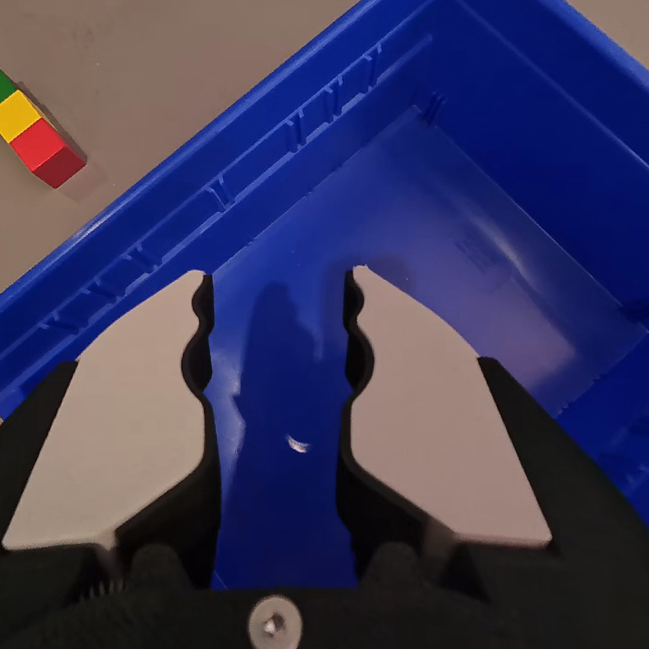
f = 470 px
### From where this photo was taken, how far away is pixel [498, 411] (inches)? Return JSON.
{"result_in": 3.4}

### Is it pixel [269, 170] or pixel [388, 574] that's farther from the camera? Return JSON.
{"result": "pixel [269, 170]"}

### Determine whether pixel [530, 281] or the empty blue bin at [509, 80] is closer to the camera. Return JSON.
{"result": "empty blue bin at [509, 80]"}

